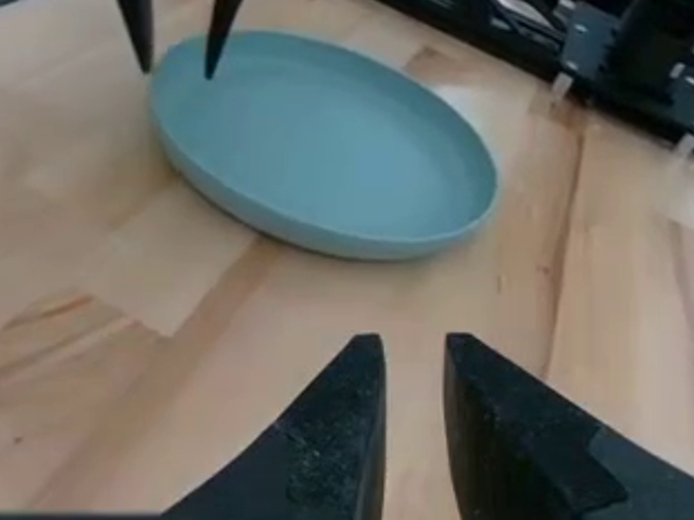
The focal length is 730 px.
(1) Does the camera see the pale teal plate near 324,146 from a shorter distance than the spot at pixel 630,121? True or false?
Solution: true
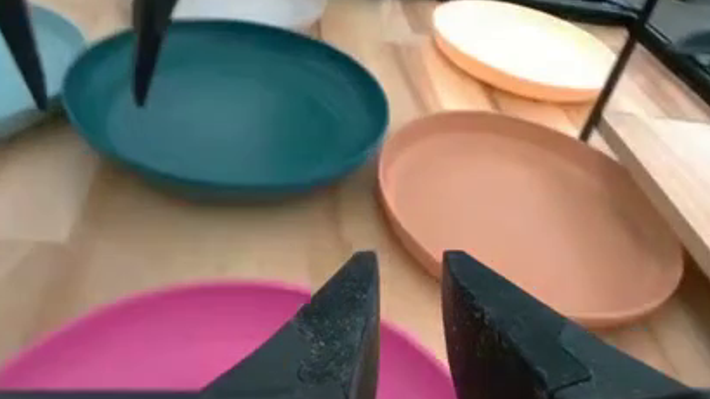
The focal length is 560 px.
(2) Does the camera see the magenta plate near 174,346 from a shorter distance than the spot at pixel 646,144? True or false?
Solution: true
